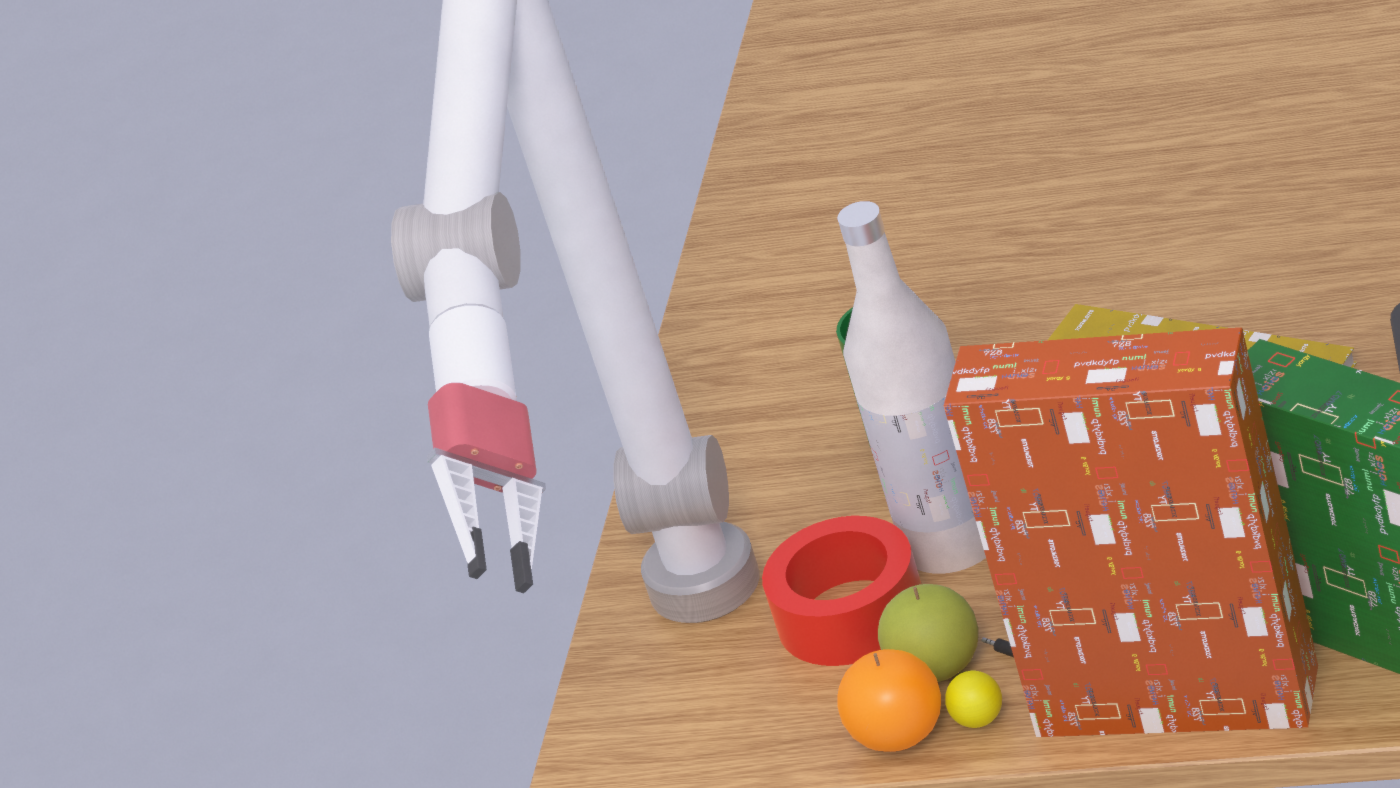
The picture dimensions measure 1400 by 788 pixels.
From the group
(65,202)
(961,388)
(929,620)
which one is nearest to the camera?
(961,388)

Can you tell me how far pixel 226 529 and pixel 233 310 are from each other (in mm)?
454

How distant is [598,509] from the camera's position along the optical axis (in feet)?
15.852

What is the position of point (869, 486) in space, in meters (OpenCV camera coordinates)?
(0.129, 0.070, 3.225)

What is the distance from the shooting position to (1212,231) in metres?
3.372

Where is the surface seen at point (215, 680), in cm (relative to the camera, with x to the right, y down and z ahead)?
(-54.2, 32.1, 476.2)

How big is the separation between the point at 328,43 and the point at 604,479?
1.180 meters

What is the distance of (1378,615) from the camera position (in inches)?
113.59

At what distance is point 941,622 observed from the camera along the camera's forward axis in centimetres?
298.7

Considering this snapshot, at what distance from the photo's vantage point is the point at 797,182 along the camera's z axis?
3.579 meters

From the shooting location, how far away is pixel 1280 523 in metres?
2.844

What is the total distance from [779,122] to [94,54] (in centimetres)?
249.3

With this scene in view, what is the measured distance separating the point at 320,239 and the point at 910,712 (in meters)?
2.605

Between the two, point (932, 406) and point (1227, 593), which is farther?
point (932, 406)

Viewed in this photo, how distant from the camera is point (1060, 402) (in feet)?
9.047

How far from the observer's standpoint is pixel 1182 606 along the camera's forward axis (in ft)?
9.338

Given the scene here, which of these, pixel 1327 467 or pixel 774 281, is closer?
pixel 1327 467
